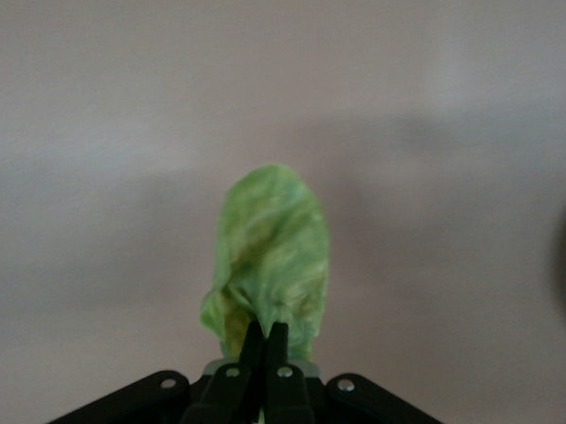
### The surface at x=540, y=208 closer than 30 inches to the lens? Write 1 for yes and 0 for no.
1

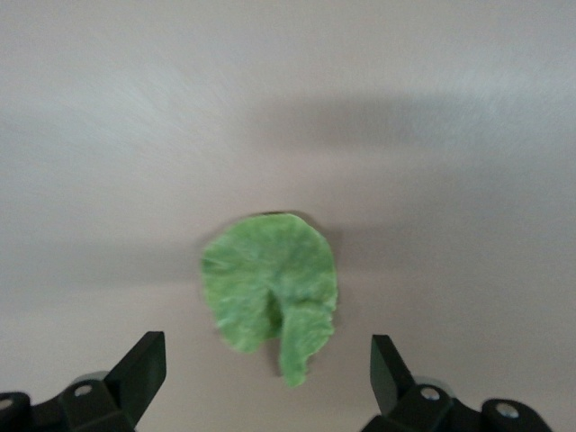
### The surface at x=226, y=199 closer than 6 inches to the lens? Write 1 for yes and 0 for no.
0

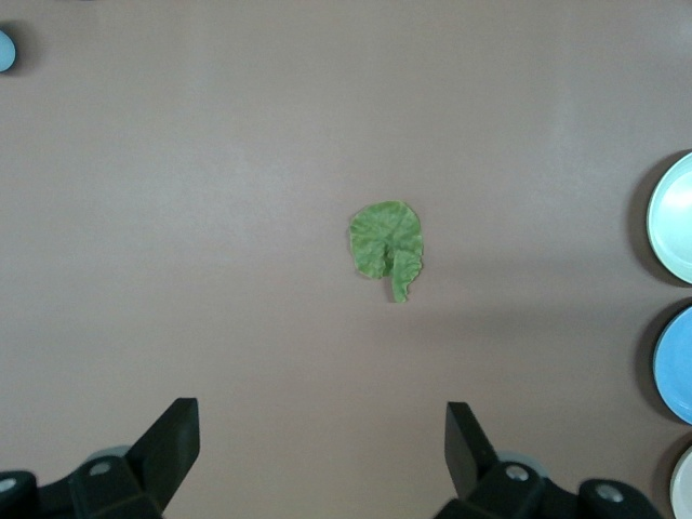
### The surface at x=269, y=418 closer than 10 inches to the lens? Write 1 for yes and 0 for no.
0

